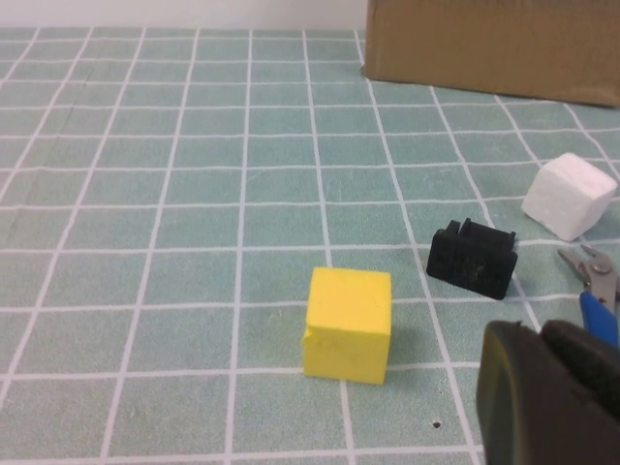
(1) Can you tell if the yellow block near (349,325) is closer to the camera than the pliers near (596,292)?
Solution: Yes
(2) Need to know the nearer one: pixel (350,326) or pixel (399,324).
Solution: Pixel (350,326)
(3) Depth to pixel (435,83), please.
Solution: Around 0.466 m
